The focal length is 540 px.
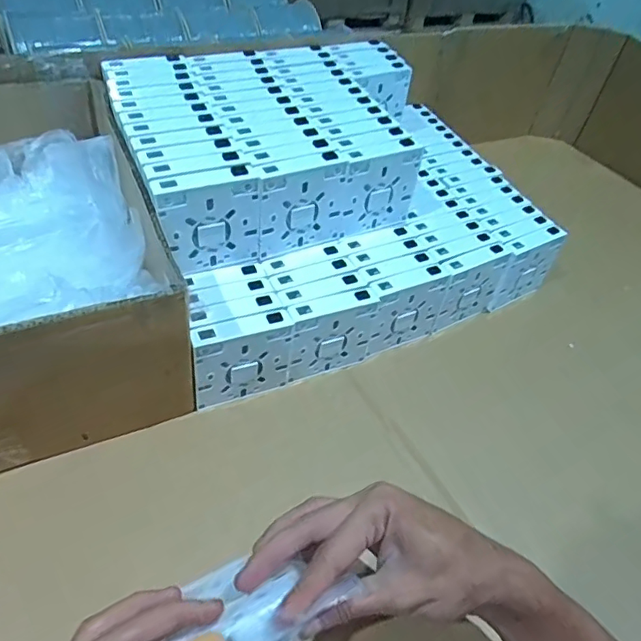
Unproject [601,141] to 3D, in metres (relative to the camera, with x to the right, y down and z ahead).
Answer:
(0.529, -0.336, 1.006)

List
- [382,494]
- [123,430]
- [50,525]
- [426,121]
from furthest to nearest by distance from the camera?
[426,121], [123,430], [50,525], [382,494]

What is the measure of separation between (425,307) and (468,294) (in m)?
0.06

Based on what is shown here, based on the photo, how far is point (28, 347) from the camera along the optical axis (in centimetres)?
36.2

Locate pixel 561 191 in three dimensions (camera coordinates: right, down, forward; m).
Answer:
(0.438, -0.234, 0.971)

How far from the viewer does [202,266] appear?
1.568ft

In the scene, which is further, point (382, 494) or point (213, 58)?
point (213, 58)

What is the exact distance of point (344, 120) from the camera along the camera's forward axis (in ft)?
1.74

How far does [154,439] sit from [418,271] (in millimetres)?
289

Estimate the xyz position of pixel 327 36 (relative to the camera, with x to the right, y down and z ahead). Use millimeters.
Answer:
(33, -1309, 2491)

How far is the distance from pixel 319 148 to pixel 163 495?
330 millimetres

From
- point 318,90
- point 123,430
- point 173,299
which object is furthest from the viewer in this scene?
point 318,90

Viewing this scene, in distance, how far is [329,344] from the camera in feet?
1.64

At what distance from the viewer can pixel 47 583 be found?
0.38 m

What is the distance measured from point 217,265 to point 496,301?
1.057 feet

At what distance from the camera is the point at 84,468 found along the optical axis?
44.0 cm

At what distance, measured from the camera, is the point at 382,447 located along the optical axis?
47.5 centimetres

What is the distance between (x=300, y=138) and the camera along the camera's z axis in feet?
1.61

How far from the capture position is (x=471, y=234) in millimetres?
576

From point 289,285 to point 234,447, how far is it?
153 mm

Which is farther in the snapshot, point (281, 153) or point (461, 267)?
point (461, 267)

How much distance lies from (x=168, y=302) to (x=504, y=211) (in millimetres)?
411

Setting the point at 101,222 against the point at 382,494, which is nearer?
the point at 382,494
